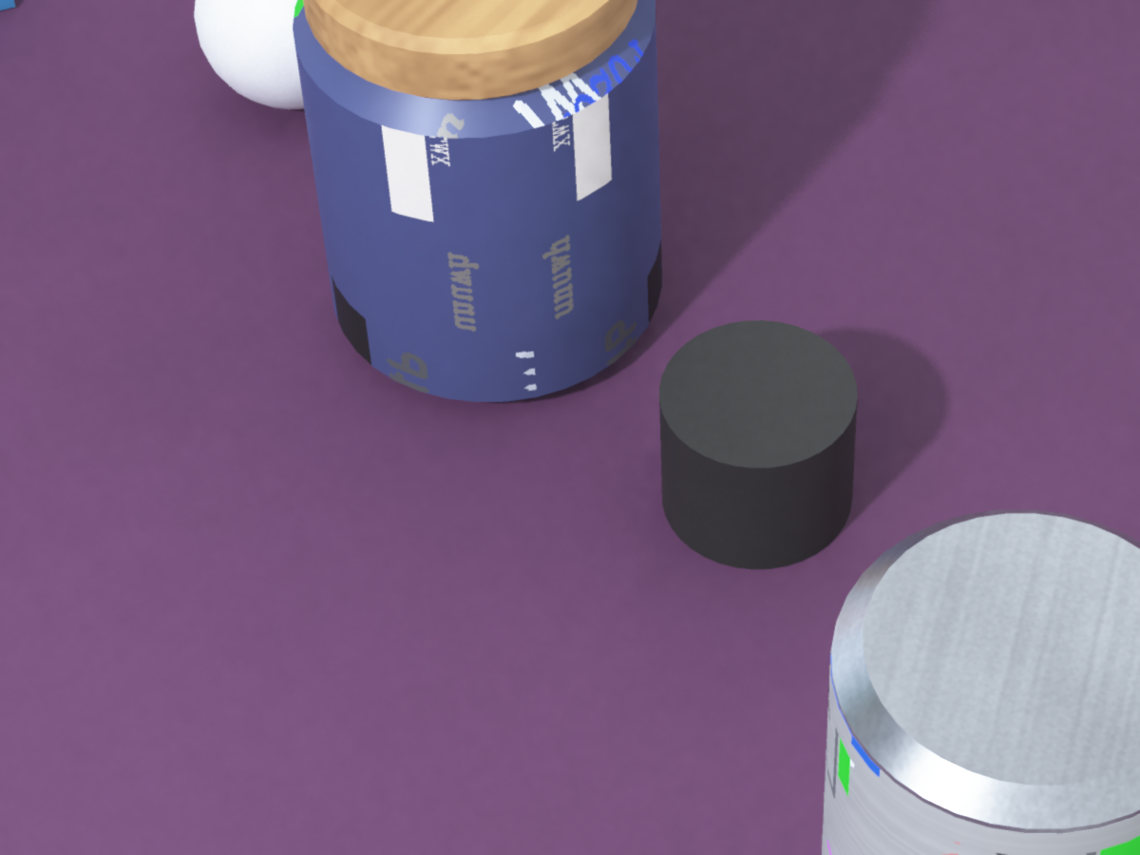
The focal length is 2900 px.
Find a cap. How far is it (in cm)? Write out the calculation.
Position in the image: (757, 444)
Edges: (758, 320), (758, 568)
Size in pixels = 568 - 320 = 248 px
Real size ≈ 4.8 cm
Depth = focal length × real size / size in pixels = 2900 × 4.8 / 248 = 56.1 cm
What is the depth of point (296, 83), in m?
0.63
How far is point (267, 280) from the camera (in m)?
0.62
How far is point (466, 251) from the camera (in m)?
0.56
